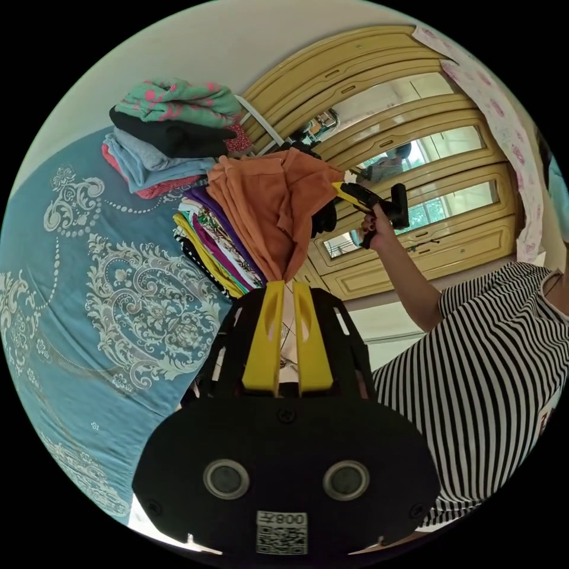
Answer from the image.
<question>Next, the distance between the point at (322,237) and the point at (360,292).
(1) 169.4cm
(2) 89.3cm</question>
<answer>2</answer>
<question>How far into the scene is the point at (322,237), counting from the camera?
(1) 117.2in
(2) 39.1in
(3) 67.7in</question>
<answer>3</answer>
